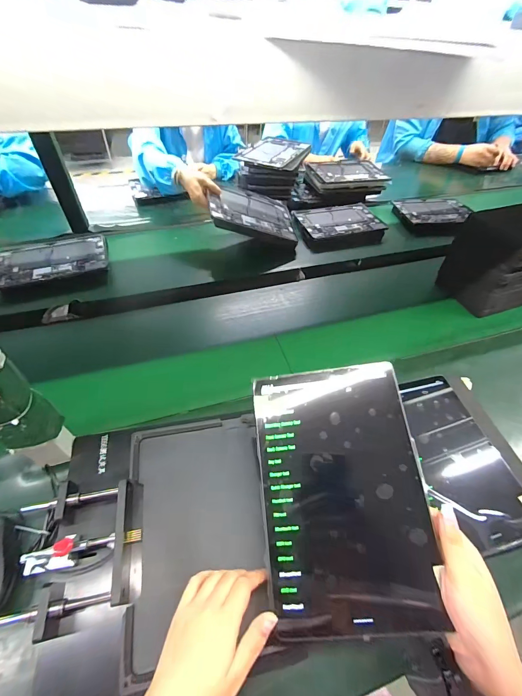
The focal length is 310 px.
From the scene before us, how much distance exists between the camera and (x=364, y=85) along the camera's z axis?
0.256 metres

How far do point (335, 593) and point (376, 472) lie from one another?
0.395 feet

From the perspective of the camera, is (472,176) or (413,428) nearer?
(413,428)

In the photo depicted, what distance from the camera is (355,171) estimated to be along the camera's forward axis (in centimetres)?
108.6

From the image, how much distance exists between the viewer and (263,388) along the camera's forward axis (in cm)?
37.4

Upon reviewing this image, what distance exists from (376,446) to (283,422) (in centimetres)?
10.4

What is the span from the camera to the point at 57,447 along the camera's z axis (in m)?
0.447

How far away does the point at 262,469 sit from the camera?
34.3 centimetres

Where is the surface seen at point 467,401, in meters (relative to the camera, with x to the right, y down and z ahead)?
(0.370, 0.096, 0.552)

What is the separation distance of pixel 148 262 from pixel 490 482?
0.856 meters

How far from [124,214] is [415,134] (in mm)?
1353

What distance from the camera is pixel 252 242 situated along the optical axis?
88.0 centimetres

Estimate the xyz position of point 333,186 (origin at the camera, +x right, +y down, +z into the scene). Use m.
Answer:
(0.243, -0.541, 1.028)

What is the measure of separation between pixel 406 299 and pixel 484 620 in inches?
27.61

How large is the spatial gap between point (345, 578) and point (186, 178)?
0.883 meters

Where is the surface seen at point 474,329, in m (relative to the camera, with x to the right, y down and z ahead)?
(0.487, -0.043, 0.701)

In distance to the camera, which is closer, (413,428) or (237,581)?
(237,581)

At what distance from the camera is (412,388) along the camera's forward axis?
55.8 cm

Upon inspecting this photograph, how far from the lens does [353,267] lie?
2.749ft

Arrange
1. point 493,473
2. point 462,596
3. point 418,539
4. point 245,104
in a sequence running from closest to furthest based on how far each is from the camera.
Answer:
1. point 245,104
2. point 462,596
3. point 418,539
4. point 493,473

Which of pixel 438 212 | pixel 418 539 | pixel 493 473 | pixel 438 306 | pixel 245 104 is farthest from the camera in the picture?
pixel 438 212

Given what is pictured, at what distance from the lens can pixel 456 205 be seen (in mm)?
1078
